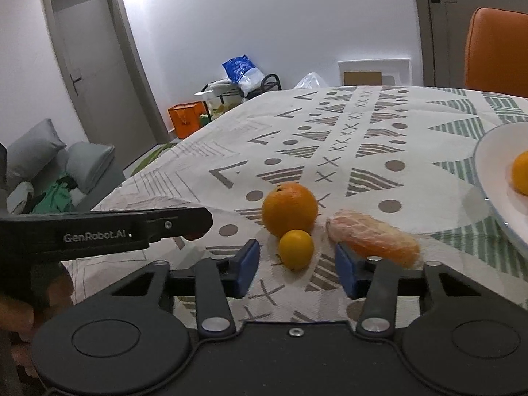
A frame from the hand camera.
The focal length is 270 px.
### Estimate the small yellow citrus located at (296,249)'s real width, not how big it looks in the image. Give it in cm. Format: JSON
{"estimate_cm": 2.4}

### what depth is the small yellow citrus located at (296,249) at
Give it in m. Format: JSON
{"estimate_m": 0.172}

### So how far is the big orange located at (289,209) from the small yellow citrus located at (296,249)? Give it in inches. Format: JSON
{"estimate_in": 1.2}

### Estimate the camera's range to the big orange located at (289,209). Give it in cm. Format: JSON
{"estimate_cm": 19.2}

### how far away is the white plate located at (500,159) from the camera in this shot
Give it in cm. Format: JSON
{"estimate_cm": 18.4}

